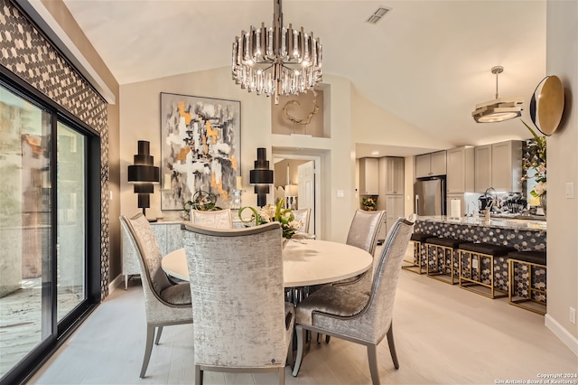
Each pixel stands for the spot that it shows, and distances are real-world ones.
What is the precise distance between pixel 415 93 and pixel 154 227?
4.65 m

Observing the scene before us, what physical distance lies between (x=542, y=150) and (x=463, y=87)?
6.94ft

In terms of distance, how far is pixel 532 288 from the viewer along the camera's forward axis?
10.3ft

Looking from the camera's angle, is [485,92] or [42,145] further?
[485,92]

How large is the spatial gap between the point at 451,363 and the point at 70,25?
3.80 metres

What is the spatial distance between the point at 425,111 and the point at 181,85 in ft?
14.0

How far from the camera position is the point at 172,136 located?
438cm

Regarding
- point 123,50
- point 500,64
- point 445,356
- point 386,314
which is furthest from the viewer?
point 500,64

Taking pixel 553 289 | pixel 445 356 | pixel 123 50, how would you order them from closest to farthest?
pixel 445 356 < pixel 553 289 < pixel 123 50

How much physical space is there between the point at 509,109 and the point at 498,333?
238 cm

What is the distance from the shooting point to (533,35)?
3531 millimetres

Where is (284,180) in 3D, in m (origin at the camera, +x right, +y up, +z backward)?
(-0.10, 0.25, -6.17)

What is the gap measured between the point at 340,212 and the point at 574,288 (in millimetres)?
3332

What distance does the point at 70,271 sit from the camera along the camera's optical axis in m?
2.96

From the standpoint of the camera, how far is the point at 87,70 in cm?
276

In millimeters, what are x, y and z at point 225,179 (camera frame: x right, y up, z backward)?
(-962, 198, -4602)

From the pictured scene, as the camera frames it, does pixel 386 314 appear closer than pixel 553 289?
Yes

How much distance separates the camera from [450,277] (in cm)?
425

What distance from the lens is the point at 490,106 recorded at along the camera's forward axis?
3443mm

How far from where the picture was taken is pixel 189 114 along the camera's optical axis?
447cm

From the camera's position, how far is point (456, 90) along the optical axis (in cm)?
484

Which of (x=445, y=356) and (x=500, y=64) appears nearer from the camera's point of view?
(x=445, y=356)

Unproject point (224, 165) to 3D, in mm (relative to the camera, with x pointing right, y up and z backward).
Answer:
(-976, 403, -4605)
